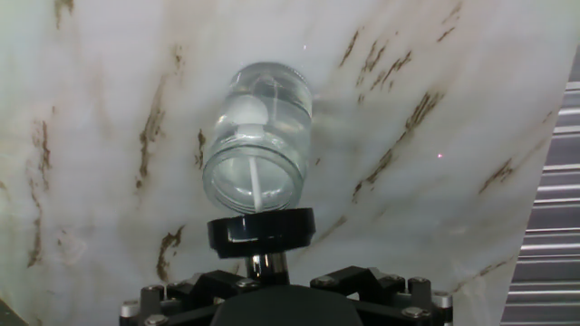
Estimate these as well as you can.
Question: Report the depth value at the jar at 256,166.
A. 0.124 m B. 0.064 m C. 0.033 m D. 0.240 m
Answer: D

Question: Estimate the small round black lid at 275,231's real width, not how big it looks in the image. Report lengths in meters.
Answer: 0.023 m.

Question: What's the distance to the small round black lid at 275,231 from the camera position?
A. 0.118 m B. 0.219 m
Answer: B

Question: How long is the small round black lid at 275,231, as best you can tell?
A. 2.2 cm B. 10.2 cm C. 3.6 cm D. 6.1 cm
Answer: D

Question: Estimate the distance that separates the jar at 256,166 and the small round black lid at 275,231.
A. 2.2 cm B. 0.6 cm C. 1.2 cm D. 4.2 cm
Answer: D

